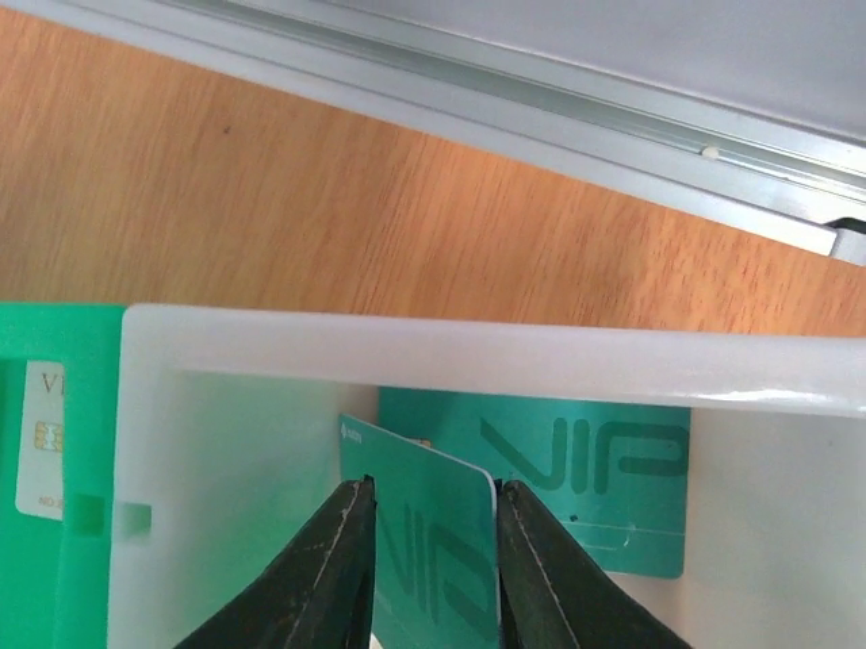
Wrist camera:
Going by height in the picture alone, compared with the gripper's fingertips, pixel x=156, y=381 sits higher.
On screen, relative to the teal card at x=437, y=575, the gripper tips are higher.
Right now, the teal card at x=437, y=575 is 1.7 cm from the gripper tips.
